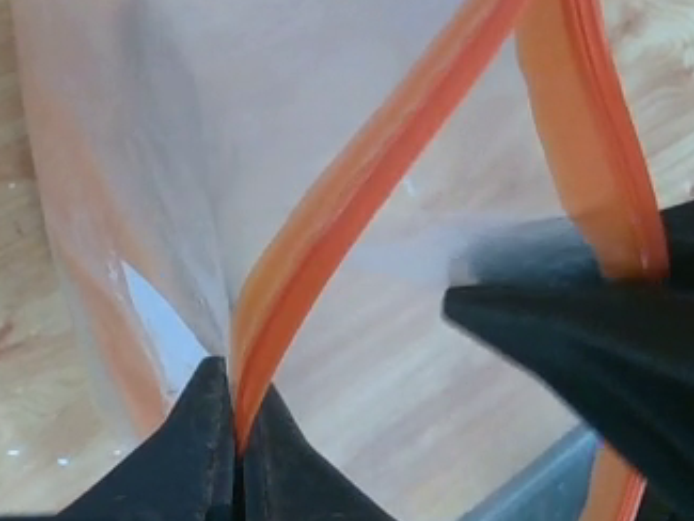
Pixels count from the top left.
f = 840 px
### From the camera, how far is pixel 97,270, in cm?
Roughly 32.5 cm.

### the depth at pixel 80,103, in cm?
Roughly 32.0 cm.

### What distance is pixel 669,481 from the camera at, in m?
Roughly 0.181 m.

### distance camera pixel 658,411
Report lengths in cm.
Roughly 17.3 cm.

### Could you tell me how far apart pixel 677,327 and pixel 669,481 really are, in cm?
Roughly 4.5 cm.

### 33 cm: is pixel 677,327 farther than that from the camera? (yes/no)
No.

